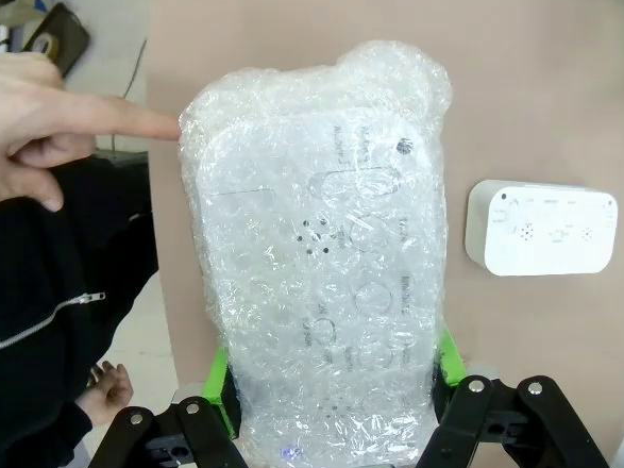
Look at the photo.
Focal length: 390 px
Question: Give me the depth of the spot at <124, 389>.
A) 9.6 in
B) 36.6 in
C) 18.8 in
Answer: C

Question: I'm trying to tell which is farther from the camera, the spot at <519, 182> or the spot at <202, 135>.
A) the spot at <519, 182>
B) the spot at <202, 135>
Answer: A

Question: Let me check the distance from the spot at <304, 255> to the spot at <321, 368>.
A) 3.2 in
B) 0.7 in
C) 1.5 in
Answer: C

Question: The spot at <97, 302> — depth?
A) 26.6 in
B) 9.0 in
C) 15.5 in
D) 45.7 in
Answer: C

